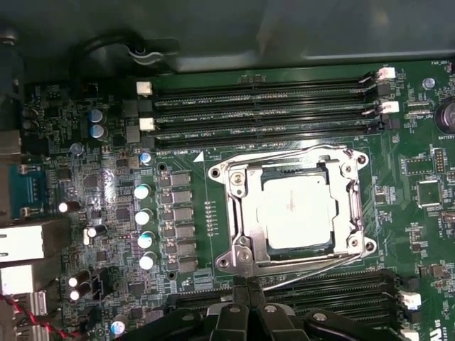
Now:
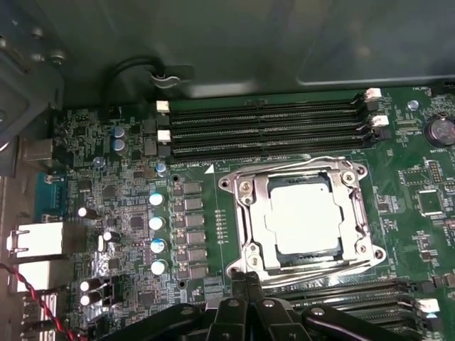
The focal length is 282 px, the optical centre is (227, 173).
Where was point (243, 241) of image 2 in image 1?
[233, 235]
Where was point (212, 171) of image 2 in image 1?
[201, 159]
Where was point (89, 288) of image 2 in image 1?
[78, 282]
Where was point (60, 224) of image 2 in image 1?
[39, 227]
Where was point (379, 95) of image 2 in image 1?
[392, 76]
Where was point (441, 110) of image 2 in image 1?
out of view
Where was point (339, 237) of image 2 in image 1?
[332, 231]
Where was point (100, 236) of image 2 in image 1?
[85, 230]
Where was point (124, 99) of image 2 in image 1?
[100, 74]
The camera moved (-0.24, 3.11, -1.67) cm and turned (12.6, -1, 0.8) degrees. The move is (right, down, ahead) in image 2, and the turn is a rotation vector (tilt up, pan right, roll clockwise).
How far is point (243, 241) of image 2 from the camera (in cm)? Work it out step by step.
Same point in image 1: (233, 235)
Lens distortion: small
With the camera's turn undone = (233, 235) rotated by (-12.6, 1, -0.8) degrees = (240, 304)
Disparity in y = 304 - 241 = 63 px
Pixels from centre = 304 - 173 = 131 px
Depth = (focal length * move down - pixels from centre * move ahead) / disparity = (282 * 3.11 - 131 * (-1.67)) / 63 = (877.02 - (-218.77)) / 63 = 1095.79 / 63 = 17.4 cm
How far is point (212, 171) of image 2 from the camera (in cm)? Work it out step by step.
Same point in image 1: (201, 159)
Lens distortion: small
With the camera's turn undone = (201, 159) rotated by (-12.6, 1, -0.8) degrees = (206, 222)
Disparity in y = 222 - 171 = 51 px
Pixels from centre = 222 - 173 = 49 px
Depth = (focal length * move down - pixels from centre * move ahead) / disparity = (282 * 3.11 - 49 * (-1.67)) / 51 = (877.02 - (-81.83)) / 51 = 958.85 / 51 = 18.8 cm
